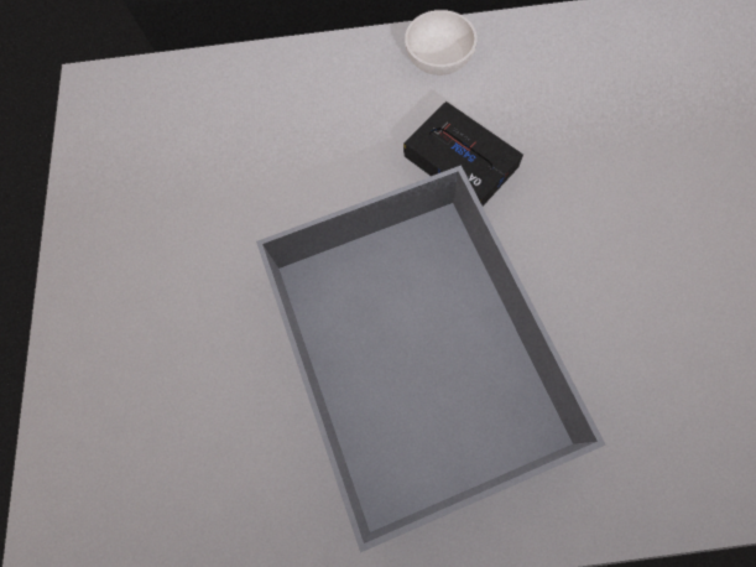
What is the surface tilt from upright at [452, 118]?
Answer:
90°
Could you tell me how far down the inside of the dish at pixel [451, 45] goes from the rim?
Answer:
3cm
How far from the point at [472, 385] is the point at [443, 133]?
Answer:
29cm
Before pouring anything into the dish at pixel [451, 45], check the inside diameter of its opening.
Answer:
8cm
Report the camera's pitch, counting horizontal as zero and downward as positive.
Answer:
71°
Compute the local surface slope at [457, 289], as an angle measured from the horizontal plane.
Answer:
0°
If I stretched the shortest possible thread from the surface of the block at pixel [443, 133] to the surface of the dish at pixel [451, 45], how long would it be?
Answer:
5cm
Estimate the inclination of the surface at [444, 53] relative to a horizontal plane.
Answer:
0°
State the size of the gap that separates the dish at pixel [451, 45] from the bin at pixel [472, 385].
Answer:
16cm
